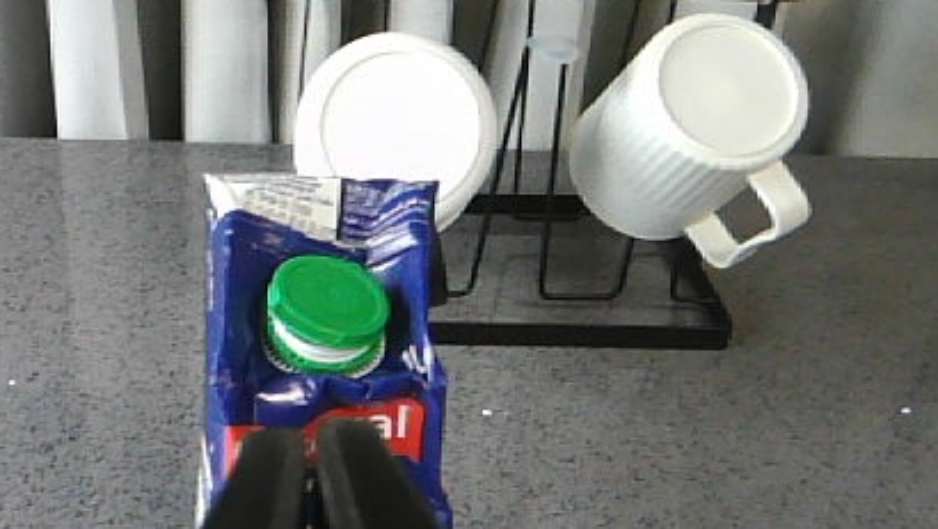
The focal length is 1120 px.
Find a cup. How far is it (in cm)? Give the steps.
Location: (694, 124)
Edge pixels: (632, 235), (793, 56)
Apparent size = sqrt((793 - 632)^2 + (235 - 56)^2) = 241 px
Actual size ≈ 11.2 cm
Depth = focal length * actual size / apparent size = 1120 * 11.2 / 241 = 52.0 cm
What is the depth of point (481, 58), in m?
0.716
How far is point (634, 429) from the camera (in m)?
0.518
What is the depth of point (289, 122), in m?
0.726
